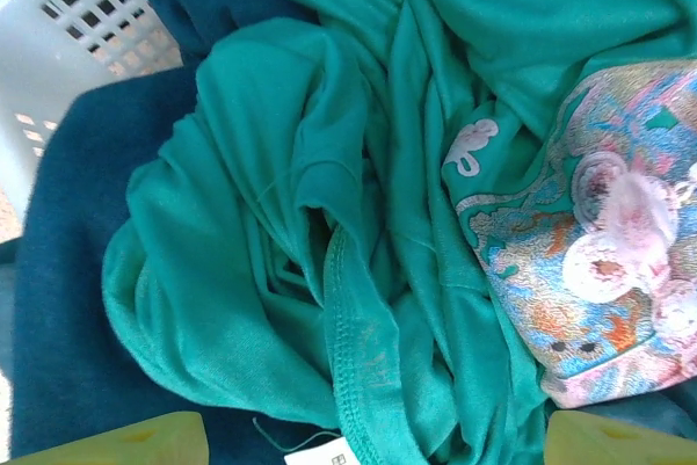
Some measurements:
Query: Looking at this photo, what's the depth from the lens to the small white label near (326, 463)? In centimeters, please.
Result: 14.8
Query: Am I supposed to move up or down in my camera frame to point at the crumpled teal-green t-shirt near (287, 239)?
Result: up
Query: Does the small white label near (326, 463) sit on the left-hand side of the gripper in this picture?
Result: Yes
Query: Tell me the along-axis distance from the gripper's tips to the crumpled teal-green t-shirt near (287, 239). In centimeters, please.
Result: 5.3
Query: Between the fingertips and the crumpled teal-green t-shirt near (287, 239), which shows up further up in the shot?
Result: The crumpled teal-green t-shirt near (287, 239)
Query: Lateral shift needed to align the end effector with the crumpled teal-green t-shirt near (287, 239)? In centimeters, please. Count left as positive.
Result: 2.5
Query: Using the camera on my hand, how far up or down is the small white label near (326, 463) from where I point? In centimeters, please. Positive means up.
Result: -5.1
